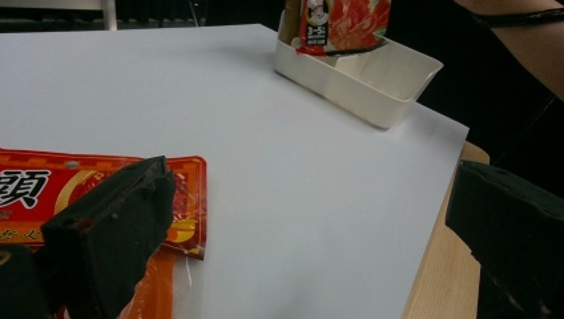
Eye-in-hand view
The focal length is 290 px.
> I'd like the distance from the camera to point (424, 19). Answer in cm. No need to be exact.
Approximately 62 cm.
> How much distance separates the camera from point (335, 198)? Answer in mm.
About 269 mm from the camera.
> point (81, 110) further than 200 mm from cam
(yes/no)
Yes.
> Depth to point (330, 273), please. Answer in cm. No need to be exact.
20 cm.
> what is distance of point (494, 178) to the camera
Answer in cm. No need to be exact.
That's 7 cm.
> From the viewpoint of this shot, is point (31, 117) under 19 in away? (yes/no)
Yes.
